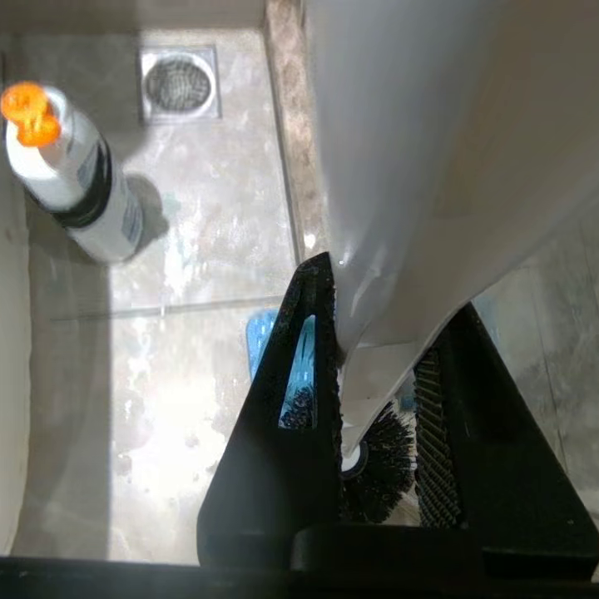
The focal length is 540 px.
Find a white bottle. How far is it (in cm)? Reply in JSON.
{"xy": [64, 165], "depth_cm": 41.1}
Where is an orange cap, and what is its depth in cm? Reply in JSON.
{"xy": [23, 101], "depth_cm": 37.4}
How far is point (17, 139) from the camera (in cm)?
36.8
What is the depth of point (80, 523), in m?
0.564
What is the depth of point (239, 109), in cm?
68.8
